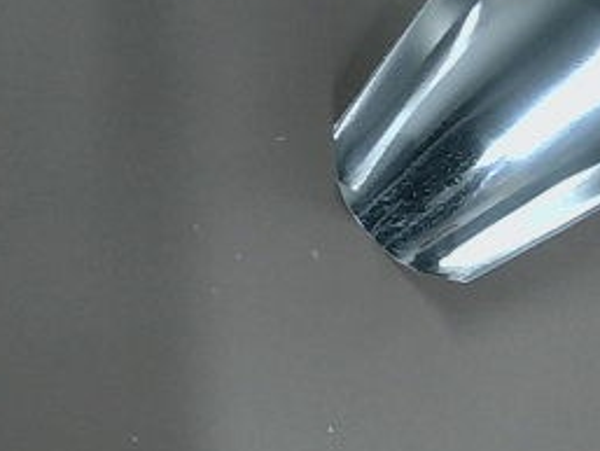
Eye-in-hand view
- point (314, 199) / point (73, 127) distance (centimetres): 9
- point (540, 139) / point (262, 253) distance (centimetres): 10
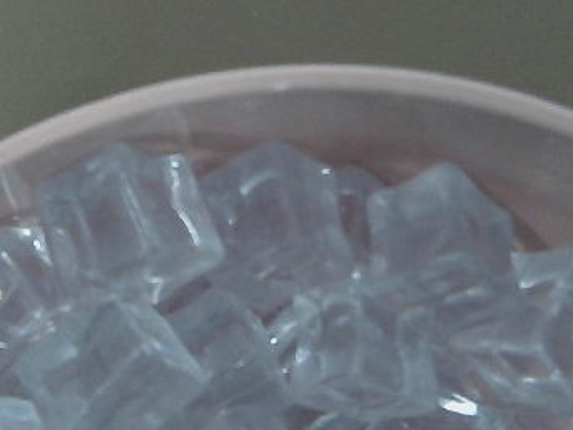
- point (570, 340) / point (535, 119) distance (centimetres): 6
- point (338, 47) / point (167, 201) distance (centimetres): 9
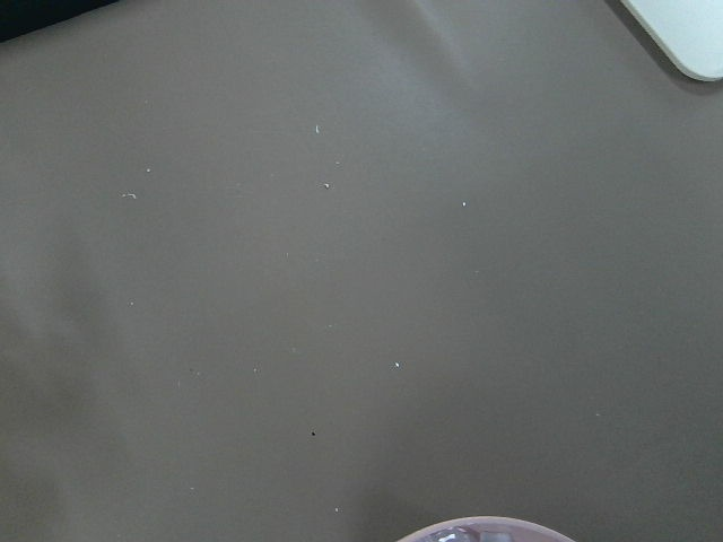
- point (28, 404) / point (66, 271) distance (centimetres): 10
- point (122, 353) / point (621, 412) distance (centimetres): 38
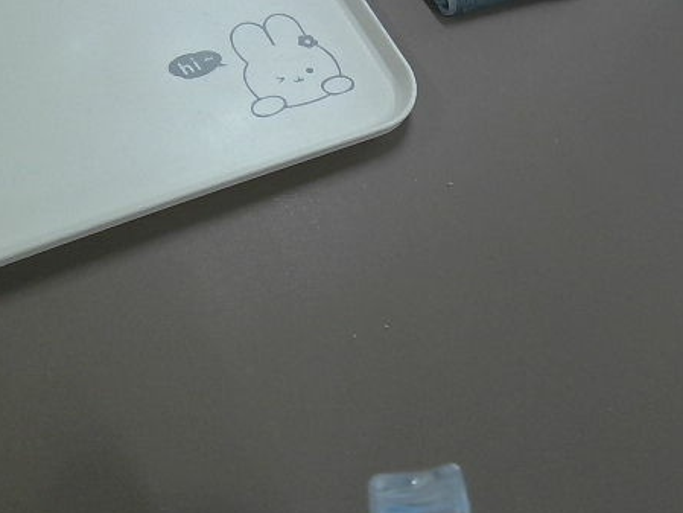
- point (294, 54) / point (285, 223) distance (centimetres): 11
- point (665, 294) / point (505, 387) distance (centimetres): 11
